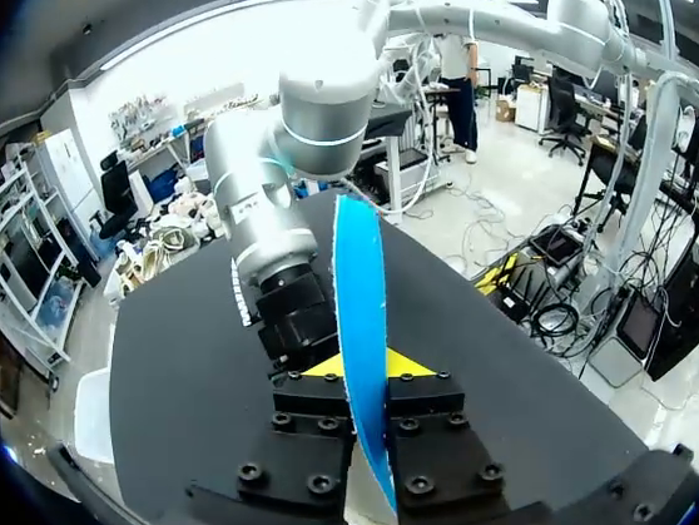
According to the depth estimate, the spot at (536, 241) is 0.921 metres from the camera.
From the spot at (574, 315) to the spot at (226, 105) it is 4.791 metres.
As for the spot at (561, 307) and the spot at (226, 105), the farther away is the spot at (226, 105).
